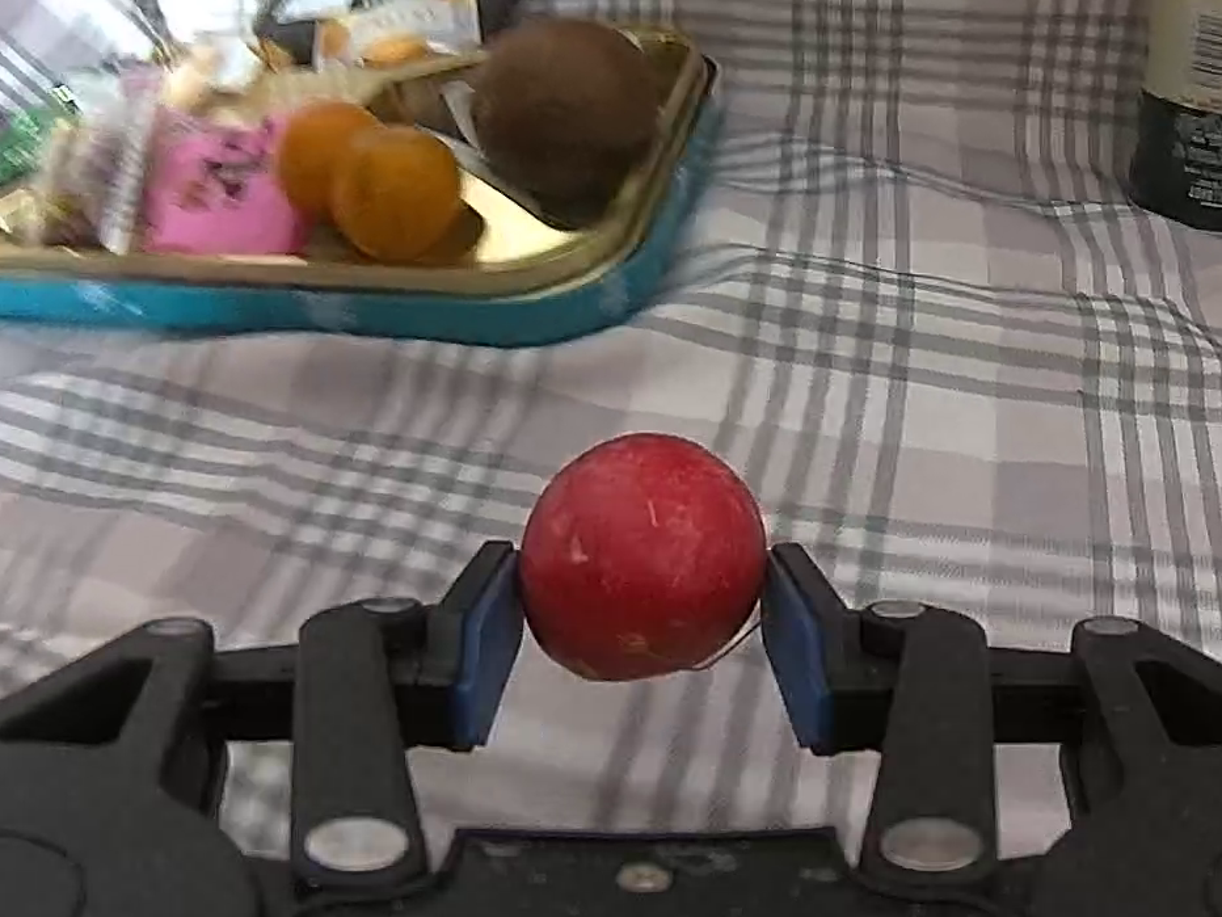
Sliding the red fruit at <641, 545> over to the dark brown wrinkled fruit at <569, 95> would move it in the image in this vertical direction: up.
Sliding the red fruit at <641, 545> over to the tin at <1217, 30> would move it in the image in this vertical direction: up.
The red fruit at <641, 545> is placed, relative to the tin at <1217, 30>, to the left in this shot.
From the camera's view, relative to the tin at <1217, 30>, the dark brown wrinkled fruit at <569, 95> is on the left.
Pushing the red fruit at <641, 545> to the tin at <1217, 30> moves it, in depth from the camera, farther
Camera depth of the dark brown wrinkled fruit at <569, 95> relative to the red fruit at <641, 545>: farther.
